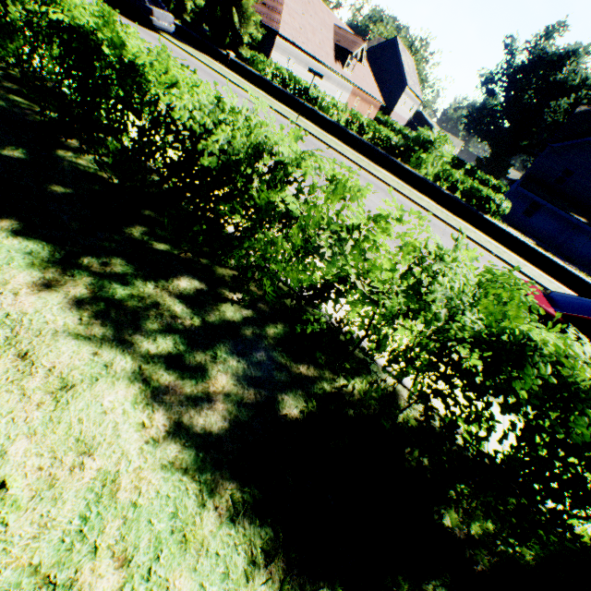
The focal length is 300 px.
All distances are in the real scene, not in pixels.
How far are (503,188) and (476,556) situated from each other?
205 ft

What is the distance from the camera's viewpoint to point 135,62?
335 cm

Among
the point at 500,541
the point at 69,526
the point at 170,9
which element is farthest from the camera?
the point at 170,9

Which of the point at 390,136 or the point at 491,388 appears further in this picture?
the point at 390,136

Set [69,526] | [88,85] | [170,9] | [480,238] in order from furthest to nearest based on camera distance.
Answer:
1. [170,9]
2. [480,238]
3. [88,85]
4. [69,526]

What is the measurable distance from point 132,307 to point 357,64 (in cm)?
4408

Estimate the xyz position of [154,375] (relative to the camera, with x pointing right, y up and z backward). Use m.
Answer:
(-1.19, -0.67, -2.49)

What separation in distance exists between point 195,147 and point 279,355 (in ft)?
8.09

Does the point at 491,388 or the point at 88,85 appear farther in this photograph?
the point at 88,85

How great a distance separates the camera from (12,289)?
2.51m

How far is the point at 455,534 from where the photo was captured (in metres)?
2.53

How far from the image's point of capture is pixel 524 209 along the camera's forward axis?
30.0m

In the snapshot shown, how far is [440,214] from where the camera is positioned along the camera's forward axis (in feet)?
46.4

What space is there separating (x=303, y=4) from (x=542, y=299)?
110 feet

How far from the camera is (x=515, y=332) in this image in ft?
7.27

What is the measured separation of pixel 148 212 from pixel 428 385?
4.09m

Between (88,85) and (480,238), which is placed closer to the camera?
(88,85)

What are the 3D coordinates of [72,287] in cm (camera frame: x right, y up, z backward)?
(-209, 7, -277)

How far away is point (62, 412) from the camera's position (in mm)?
2023

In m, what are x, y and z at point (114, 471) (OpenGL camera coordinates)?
(-1.17, -1.14, -1.91)

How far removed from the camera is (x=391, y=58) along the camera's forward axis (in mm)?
44688

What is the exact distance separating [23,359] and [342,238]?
102 inches

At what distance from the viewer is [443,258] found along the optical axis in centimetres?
219
